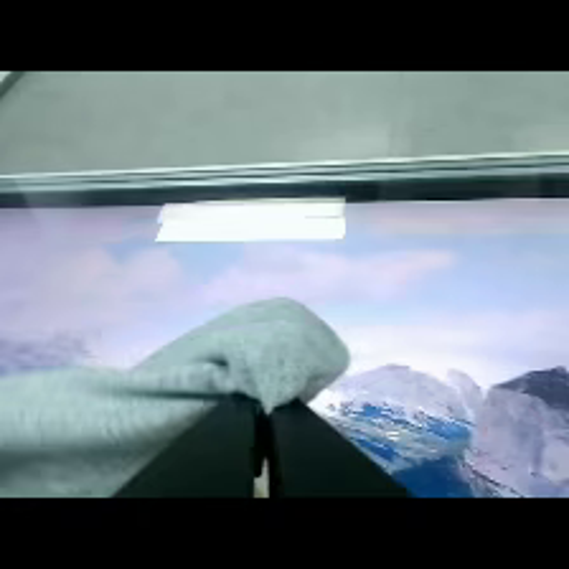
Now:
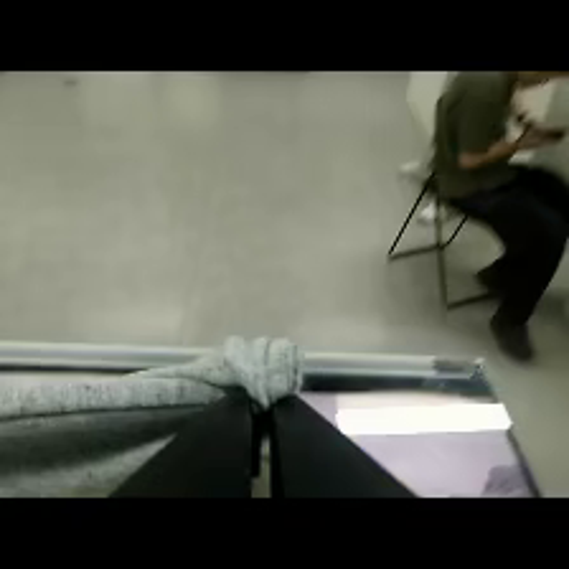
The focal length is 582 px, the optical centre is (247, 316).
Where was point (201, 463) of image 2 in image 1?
on the gripper
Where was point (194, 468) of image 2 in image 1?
on the gripper
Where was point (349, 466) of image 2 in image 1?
on the gripper
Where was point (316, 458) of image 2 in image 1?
on the gripper
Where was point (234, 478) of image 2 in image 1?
on the gripper
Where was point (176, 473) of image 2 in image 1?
on the gripper
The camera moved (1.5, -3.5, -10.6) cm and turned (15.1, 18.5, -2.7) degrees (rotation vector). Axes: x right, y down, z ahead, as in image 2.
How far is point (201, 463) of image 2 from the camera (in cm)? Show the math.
Same point in image 1: it moves with the camera, so can't triangulate
Estimated depth ≈ 13.0 cm
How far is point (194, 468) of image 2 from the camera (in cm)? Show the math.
Same point in image 1: it moves with the camera, so can't triangulate
Estimated depth ≈ 12.9 cm
